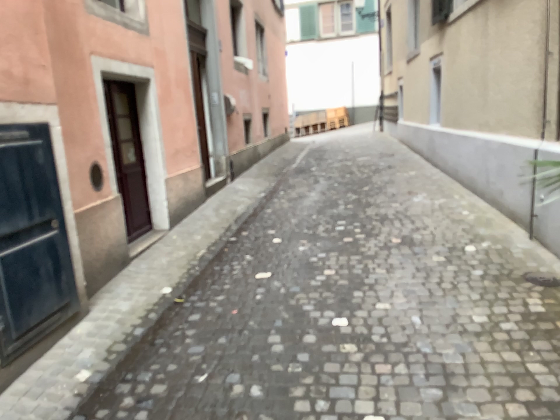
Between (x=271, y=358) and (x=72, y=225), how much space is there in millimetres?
1608

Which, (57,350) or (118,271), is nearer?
(57,350)

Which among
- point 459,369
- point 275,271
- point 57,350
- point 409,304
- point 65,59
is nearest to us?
point 459,369

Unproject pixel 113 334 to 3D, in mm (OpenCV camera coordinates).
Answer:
(-1054, 812, 3016)

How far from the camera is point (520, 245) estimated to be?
396 centimetres

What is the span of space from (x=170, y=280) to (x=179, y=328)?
0.85 meters

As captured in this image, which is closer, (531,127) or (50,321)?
(50,321)

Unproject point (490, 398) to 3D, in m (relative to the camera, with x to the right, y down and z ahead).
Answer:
(0.99, 0.87, 2.14)

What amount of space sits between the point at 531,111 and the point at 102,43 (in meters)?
3.72

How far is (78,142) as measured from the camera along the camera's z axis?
3428mm

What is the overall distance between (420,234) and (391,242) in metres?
0.36

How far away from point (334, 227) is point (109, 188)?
90.8 inches

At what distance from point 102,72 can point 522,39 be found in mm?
3793

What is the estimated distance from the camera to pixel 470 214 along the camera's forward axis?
496 centimetres

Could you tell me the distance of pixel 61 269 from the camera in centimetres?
297

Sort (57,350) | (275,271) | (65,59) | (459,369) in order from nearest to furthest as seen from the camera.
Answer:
(459,369) → (57,350) → (65,59) → (275,271)

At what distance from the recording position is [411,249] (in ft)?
13.4

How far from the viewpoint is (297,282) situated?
3.63 meters

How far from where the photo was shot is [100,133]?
378cm

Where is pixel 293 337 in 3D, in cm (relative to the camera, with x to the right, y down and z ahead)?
(11, 78, 283)

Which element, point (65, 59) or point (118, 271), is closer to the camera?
point (65, 59)

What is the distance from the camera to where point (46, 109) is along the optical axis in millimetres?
2859

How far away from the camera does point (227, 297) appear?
137 inches
